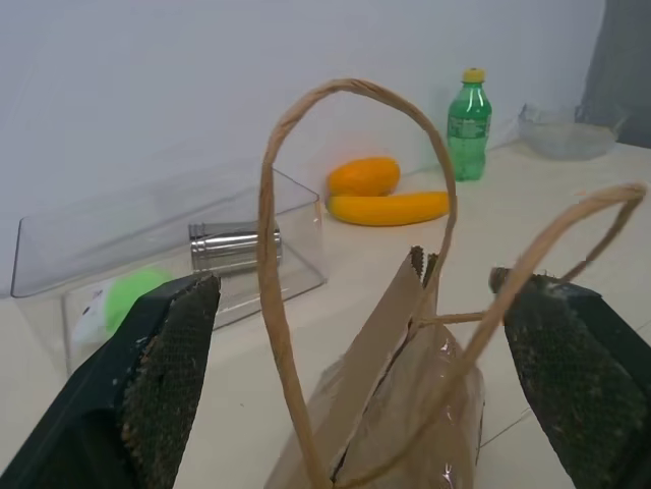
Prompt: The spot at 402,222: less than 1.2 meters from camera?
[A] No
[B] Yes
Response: [B] Yes

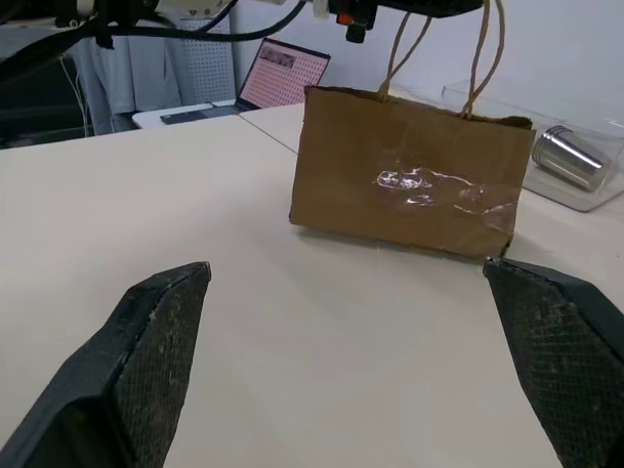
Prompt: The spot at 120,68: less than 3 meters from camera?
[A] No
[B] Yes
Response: [B] Yes

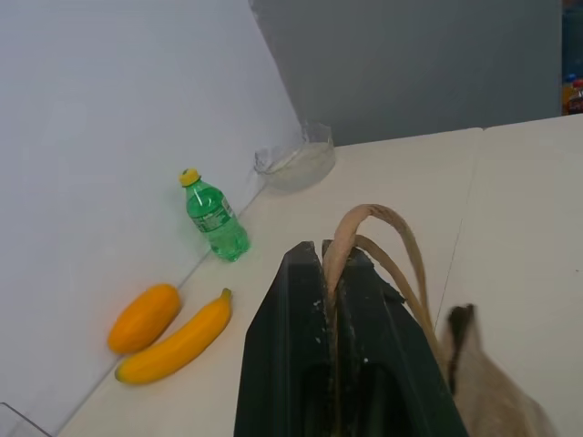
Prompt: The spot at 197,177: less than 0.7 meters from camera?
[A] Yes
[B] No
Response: [A] Yes

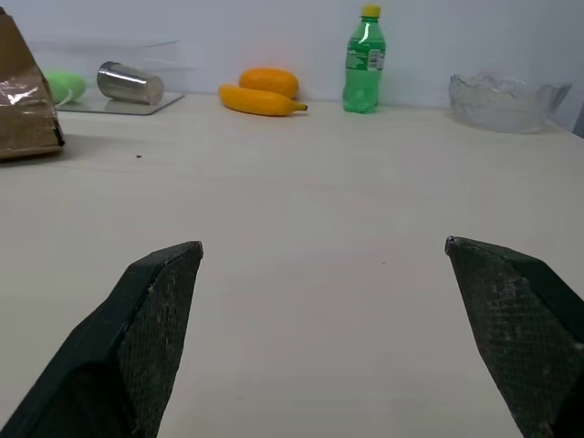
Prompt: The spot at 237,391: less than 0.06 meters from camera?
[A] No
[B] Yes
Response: [A] No

